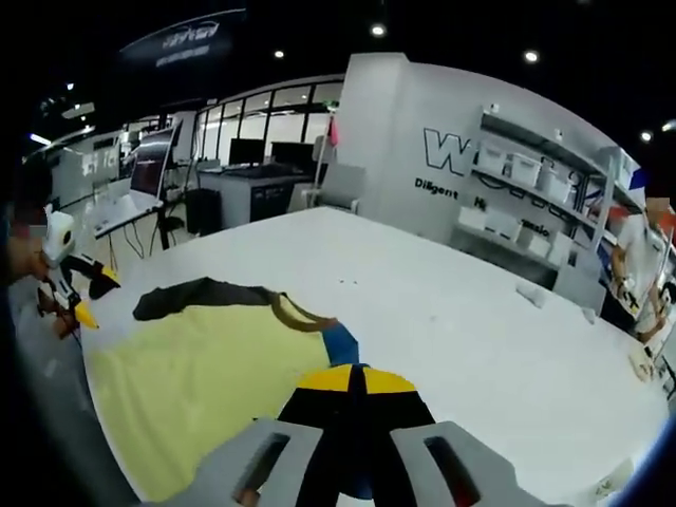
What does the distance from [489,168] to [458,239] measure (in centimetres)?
90.3

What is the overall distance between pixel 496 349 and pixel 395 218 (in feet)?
7.837

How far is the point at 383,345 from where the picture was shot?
14.56 inches

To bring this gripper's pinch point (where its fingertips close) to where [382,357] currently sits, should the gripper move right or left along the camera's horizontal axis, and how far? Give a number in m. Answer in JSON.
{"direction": "right", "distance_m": 0.043}

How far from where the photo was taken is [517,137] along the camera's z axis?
1588mm

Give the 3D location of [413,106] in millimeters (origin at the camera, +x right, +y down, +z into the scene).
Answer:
(752, -1881, 2089)

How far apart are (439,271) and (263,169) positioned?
239.3cm

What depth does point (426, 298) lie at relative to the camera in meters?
0.536

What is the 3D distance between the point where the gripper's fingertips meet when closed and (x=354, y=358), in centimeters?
21.7

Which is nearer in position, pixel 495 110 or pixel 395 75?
pixel 495 110

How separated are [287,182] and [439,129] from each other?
185.4cm

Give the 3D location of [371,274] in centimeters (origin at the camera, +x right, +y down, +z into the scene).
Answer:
(5.7, 2.7, 60.1)

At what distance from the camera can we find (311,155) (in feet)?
9.755

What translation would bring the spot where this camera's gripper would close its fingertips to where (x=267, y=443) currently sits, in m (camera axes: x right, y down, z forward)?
(-0.035, -0.004, -0.082)

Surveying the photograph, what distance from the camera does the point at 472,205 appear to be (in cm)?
219.6

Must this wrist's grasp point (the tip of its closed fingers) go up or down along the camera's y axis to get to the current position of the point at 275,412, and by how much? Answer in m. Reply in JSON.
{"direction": "down", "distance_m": 0.131}

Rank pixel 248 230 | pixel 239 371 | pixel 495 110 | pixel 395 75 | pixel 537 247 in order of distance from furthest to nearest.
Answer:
pixel 395 75 > pixel 537 247 > pixel 495 110 > pixel 248 230 > pixel 239 371

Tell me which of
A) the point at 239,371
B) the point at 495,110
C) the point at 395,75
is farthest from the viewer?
the point at 395,75

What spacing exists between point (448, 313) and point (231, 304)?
0.476m

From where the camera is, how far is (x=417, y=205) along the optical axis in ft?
8.177

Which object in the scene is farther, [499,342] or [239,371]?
[499,342]

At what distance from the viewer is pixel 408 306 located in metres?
0.491

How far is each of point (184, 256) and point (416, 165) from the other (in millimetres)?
2502

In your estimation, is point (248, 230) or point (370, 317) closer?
point (370, 317)

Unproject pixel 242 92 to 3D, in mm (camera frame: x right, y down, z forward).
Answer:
(-2471, -3938, 3516)

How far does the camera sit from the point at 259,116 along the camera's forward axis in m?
3.656

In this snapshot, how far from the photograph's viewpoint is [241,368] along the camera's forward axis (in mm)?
268
